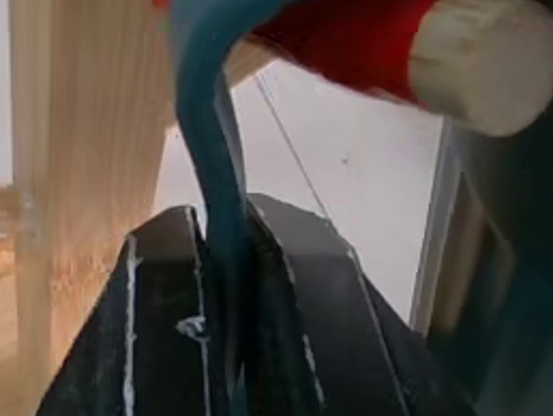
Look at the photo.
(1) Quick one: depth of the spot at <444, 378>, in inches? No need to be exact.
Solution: About 3 inches
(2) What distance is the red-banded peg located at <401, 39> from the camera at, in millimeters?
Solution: About 64 millimeters
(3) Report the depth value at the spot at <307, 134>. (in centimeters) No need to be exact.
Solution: About 33 centimeters
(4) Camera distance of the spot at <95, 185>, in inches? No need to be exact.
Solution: About 6 inches
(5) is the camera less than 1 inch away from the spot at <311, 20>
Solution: No
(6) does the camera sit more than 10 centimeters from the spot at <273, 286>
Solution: No
